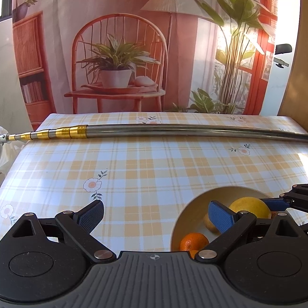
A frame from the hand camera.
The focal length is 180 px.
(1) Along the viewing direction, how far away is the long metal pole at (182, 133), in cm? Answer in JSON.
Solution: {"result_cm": 38.0}
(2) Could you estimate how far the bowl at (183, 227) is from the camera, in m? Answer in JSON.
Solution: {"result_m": 0.201}
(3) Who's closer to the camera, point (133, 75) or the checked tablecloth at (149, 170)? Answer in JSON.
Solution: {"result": "checked tablecloth at (149, 170)"}
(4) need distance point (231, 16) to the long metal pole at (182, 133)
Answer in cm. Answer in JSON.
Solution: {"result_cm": 59.5}
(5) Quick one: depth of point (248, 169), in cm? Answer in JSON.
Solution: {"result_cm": 31.6}
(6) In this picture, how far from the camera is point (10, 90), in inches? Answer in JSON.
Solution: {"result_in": 30.1}
